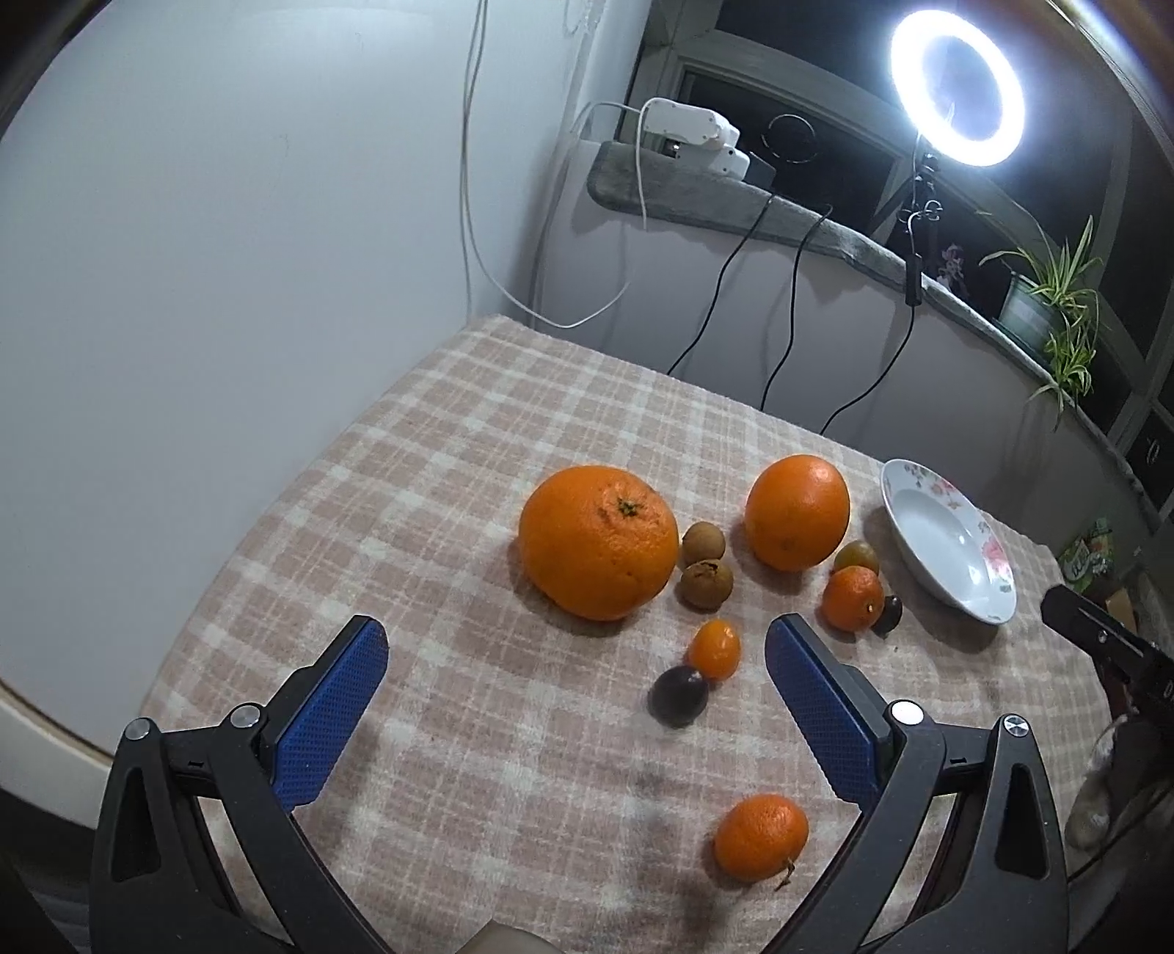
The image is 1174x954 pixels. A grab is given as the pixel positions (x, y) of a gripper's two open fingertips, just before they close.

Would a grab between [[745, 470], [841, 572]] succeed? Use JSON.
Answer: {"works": true}

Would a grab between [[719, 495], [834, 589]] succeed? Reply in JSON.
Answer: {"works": false, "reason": "slips"}

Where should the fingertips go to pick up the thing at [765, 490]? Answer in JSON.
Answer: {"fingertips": [[740, 476], [848, 562]]}

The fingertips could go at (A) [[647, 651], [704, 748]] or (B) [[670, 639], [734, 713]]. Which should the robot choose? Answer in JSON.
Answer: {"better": "A", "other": "slips"}

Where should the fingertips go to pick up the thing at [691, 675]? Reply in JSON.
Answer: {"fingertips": [[641, 661], [711, 736]]}

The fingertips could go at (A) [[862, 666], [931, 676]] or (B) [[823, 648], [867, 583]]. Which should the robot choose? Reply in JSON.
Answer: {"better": "B", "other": "misses"}

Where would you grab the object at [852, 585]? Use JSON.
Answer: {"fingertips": [[796, 597], [884, 613]]}

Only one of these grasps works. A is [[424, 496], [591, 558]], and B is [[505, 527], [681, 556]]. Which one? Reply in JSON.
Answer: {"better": "B", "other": "finger_hits_object"}

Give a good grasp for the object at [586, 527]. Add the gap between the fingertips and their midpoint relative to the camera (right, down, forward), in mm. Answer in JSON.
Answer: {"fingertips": [[504, 514], [685, 585]], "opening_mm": 90, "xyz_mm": [7, 29, 205]}

